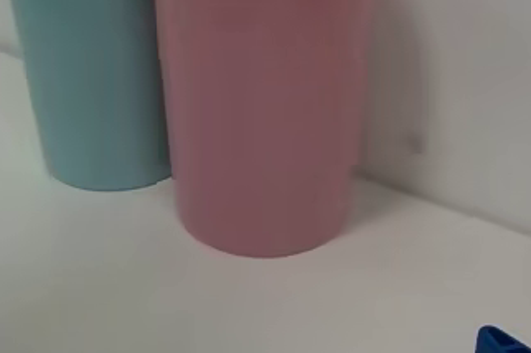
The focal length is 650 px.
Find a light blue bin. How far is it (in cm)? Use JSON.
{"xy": [83, 2], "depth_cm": 48.5}
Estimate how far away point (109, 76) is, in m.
0.52
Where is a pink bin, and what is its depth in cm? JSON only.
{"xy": [261, 53], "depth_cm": 40.8}
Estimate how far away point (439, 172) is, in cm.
55.1
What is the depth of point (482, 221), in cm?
52.7
